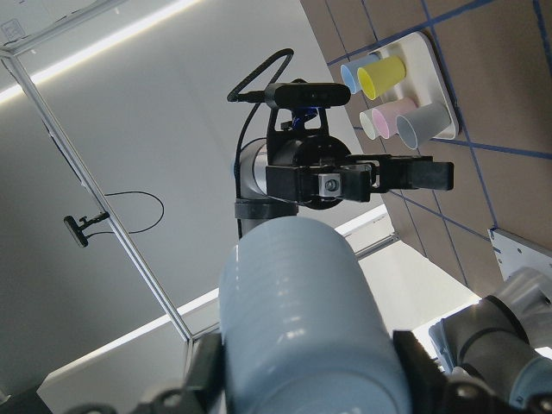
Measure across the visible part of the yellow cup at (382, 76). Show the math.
Physical span ≈ 6.3 cm
Opposite edges: (377, 61), (387, 89)
Span in pixels = sqrt((387 - 377)^2 + (89 - 61)^2) = 30 px
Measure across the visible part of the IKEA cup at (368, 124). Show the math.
Physical span ≈ 7.7 cm
Opposite edges: (364, 111), (373, 139)
Span in pixels = sqrt((373 - 364)^2 + (139 - 111)^2) = 29 px
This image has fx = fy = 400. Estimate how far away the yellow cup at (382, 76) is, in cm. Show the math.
Depth = focal length * physical span / span in pixels = 400 * 6.3 / 30 = 84.0 cm
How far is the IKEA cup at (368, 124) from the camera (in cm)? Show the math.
Depth = focal length * physical span / span in pixels = 400 * 7.7 / 29 = 106.2 cm
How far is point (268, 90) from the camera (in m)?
0.379
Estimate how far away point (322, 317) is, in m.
0.126
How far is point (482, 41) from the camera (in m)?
0.599
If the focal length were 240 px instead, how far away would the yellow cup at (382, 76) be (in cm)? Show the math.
Depth = focal length * physical span / span in pixels = 240 * 6.3 / 30 = 50.4 cm
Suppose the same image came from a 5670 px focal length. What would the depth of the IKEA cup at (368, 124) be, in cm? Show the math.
Depth = focal length * physical span / span in pixels = 5670 * 7.7 / 29 = 1505.5 cm
